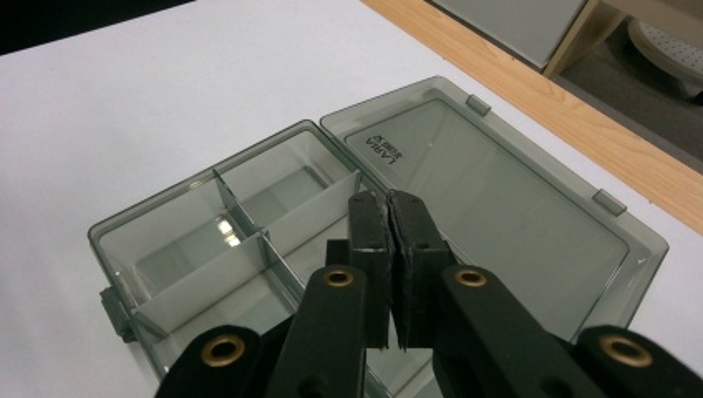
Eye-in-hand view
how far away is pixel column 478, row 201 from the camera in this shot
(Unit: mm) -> 242 millimeters
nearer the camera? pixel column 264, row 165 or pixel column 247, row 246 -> Pixel column 247, row 246
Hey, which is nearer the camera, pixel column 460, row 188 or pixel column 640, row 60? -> Pixel column 460, row 188
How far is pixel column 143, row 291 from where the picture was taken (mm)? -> 191 millimeters
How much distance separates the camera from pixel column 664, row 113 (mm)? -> 1275 millimeters
